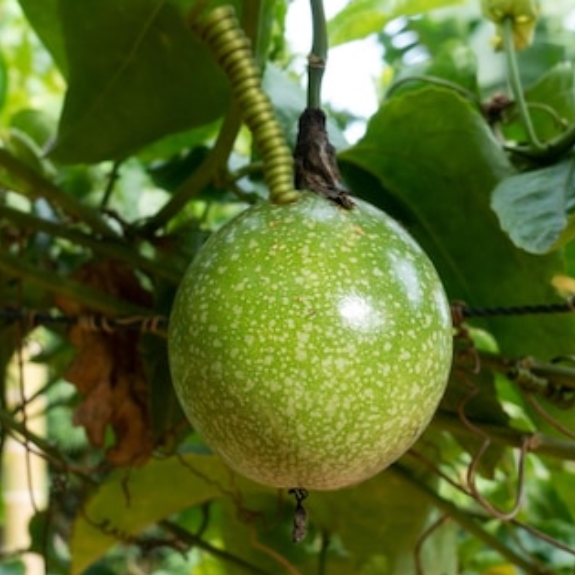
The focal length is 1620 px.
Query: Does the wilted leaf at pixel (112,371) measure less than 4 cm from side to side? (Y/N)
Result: Y.
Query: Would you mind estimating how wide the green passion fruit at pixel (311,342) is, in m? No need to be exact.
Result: About 0.07 m.
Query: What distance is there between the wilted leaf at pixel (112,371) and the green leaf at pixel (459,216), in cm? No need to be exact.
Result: About 12 cm.
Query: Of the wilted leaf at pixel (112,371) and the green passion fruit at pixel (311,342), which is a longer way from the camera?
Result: The wilted leaf.
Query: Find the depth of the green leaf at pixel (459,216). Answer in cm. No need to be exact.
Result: About 48 cm.
